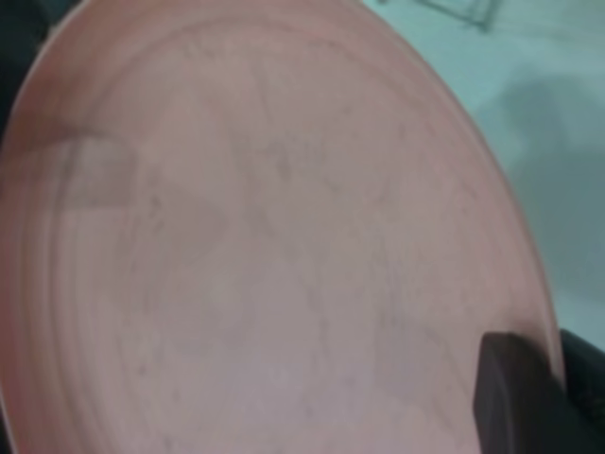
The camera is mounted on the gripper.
[INFO] the plate at (265,246) camera distance (cm): 18
[INFO] the surface at (386,230) to the surface at (233,268) dist (cm): 6
[INFO] camera-to-surface at (406,26) distance (cm): 34
